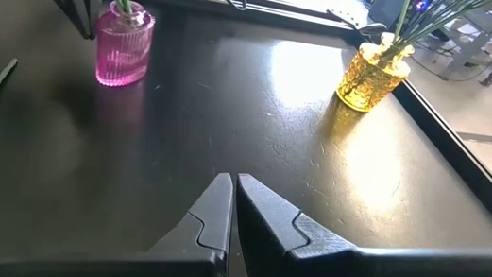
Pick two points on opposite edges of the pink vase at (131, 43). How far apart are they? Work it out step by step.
Actual size ≈ 5.6 cm
Opposite edges: (97, 43), (151, 44)
Size in the image = sqrt((151 - 97)^2 + (44 - 43)^2) = 54 px
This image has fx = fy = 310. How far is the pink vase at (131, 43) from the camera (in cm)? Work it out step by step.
Distance from the camera = focal length * actual size / size in the image = 310 * 5.6 / 54 = 32.1 cm
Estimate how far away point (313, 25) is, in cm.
58.7
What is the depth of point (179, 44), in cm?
43.8
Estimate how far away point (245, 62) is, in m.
0.453
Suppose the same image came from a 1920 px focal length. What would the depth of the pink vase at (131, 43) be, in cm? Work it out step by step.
Distance from the camera = focal length * actual size / size in the image = 1920 * 5.6 / 54 = 199.1 cm
